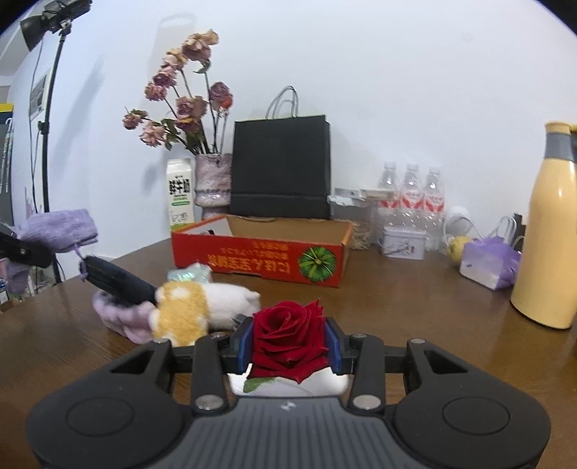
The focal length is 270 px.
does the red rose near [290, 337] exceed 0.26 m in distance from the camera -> no
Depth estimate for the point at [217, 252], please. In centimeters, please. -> It's 46.3 cm away.
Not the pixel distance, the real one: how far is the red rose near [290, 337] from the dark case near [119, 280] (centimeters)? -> It's about 19.5 cm.
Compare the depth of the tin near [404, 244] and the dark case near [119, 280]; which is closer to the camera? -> The dark case, it seems.
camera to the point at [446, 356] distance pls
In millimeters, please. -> Around 73 mm.
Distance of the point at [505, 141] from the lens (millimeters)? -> Roughly 521 mm from the viewpoint.
